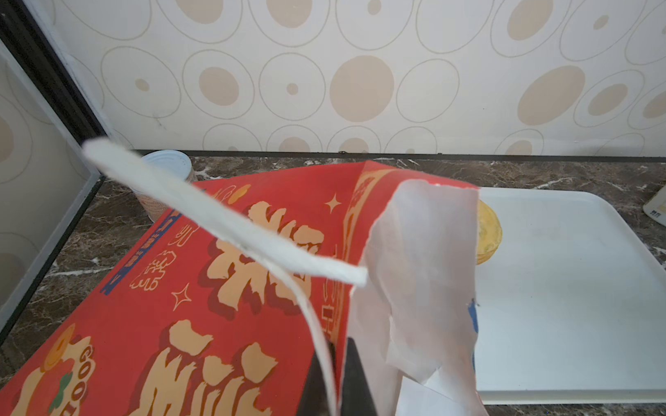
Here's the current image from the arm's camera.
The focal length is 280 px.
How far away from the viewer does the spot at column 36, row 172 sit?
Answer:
375 millimetres
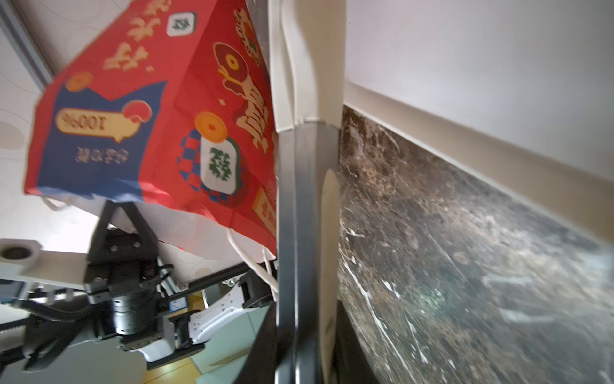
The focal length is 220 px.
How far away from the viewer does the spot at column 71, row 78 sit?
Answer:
181 millimetres
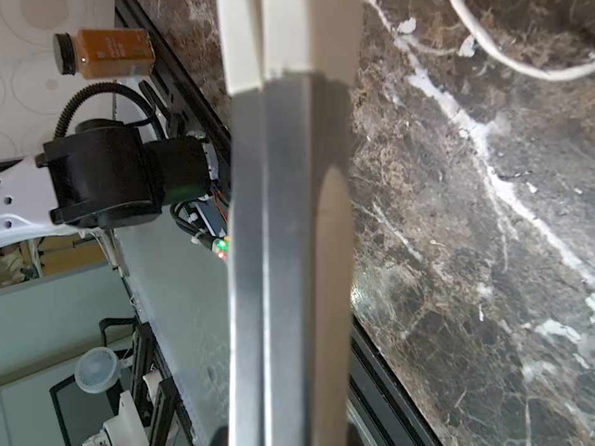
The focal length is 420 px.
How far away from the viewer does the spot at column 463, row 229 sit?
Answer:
235 millimetres
